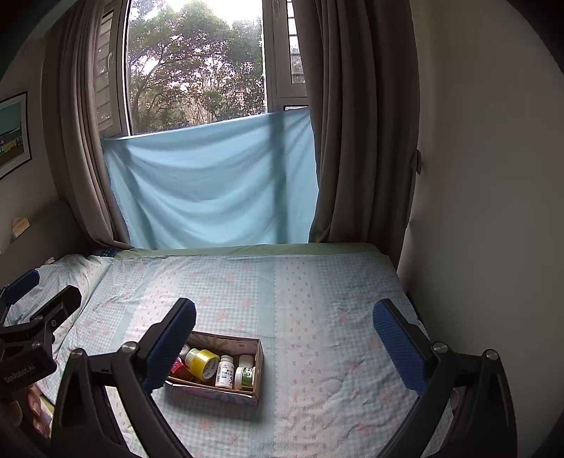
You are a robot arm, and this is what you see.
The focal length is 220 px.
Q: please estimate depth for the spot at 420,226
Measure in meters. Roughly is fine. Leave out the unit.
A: 0.85
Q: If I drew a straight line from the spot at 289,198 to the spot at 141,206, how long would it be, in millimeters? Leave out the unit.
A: 958
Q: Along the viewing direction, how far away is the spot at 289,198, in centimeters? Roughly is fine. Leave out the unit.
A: 117
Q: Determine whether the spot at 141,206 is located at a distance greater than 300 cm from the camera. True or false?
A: false
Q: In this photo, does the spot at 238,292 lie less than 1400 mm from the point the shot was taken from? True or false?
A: true
